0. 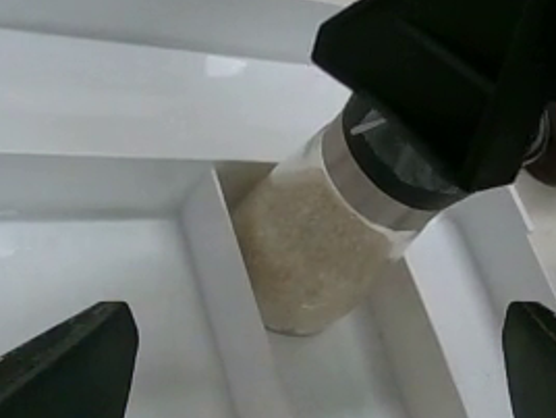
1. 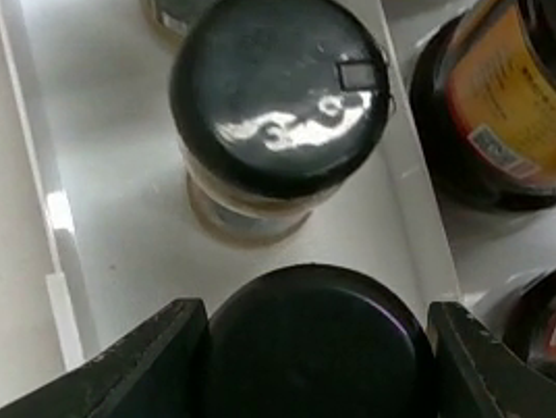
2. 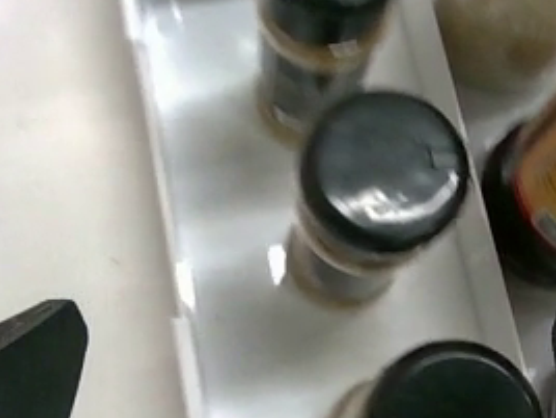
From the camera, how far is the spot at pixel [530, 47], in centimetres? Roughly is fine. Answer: 28
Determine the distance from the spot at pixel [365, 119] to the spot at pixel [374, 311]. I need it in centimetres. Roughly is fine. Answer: 11
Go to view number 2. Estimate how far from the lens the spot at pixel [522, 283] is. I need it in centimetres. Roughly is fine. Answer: 29
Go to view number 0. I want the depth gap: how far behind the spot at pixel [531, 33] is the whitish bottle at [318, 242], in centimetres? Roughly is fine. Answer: 12
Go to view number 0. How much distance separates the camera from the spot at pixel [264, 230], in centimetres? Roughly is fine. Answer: 30
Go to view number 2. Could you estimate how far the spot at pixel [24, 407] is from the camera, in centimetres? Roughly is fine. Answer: 13
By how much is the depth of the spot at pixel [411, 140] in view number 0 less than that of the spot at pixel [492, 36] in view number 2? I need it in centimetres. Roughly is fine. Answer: 7
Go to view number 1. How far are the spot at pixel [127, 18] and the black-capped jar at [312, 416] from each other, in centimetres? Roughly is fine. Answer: 17
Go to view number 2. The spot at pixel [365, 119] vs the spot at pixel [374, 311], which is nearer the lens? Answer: spot at pixel [365, 119]
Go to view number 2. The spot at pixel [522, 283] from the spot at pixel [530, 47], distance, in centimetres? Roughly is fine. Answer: 8
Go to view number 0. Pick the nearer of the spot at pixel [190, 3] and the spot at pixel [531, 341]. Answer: spot at pixel [531, 341]
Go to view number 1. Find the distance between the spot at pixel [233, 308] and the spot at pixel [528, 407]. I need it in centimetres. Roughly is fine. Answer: 5
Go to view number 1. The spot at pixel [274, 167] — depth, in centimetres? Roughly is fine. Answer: 15
